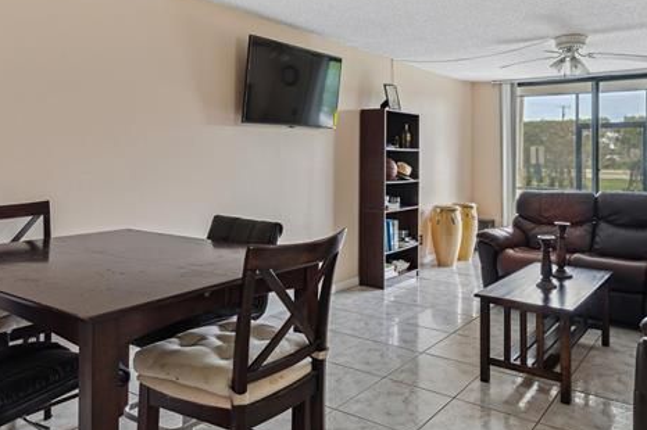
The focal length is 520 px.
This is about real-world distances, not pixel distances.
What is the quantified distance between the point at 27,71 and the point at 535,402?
3187mm

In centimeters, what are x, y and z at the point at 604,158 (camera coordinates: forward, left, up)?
(612, -356, 71)

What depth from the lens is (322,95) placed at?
14.4 ft

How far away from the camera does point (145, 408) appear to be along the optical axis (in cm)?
178

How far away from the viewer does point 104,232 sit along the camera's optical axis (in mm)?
3023

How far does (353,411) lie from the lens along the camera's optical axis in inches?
106

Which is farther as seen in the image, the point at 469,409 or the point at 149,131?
the point at 149,131

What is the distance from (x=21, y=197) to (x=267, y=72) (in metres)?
1.78

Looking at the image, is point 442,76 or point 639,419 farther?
point 442,76

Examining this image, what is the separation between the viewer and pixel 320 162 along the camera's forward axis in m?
4.70

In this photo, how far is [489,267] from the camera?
4.39m

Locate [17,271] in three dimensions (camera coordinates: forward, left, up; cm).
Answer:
(201, 106, -19)

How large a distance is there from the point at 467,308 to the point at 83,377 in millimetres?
3406

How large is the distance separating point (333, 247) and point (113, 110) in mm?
2159

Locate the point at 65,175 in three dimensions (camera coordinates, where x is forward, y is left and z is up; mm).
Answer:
(3101, 1411, 235)

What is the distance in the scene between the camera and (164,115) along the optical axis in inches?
138

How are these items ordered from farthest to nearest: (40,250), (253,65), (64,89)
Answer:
(253,65), (64,89), (40,250)

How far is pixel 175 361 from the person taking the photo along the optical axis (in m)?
1.70

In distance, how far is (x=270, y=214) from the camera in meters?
4.29

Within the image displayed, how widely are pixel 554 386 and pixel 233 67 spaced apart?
300cm

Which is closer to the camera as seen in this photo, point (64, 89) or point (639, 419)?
point (639, 419)

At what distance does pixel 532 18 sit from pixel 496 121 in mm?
3355

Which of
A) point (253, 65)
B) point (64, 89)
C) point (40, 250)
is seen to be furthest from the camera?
point (253, 65)
